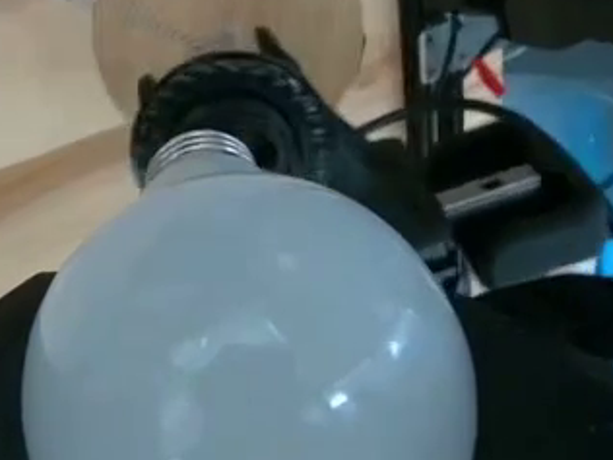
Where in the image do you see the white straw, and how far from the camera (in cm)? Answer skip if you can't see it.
skip
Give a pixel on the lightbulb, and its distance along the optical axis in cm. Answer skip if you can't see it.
(247, 356), 7 centimeters
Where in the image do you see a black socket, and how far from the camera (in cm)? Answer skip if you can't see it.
(231, 119), 18 centimeters
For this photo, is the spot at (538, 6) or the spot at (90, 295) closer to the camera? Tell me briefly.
The spot at (90, 295), it seems.
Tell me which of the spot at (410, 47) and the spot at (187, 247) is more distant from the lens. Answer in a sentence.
I'd go with the spot at (410, 47).
